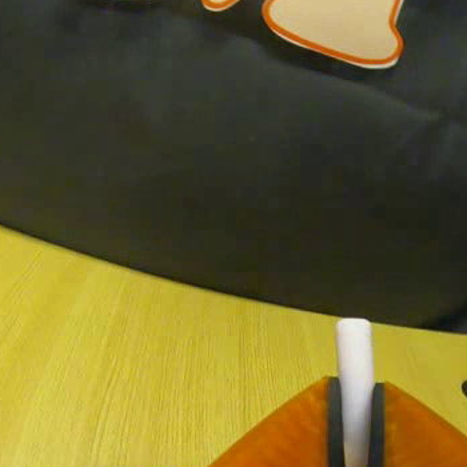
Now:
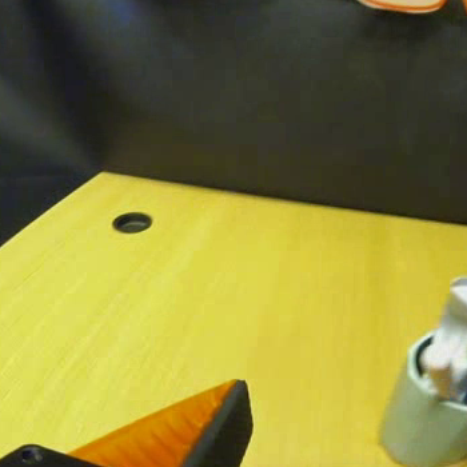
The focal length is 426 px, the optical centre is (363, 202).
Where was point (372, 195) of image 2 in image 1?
[73, 232]
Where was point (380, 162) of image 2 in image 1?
[79, 192]
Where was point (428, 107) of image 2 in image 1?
[135, 129]
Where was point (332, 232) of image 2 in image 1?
[11, 273]
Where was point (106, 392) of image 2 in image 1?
out of view
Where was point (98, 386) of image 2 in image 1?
out of view
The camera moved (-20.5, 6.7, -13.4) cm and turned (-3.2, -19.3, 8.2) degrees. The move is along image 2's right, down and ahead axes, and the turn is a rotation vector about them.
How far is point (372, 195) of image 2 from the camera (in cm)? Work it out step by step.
In image 1: (73, 232)
Lens distortion: too large to triangulate
Depth ≈ 68.2 cm
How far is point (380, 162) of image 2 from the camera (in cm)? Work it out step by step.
In image 1: (79, 192)
Lens distortion: too large to triangulate
Depth ≈ 64.8 cm
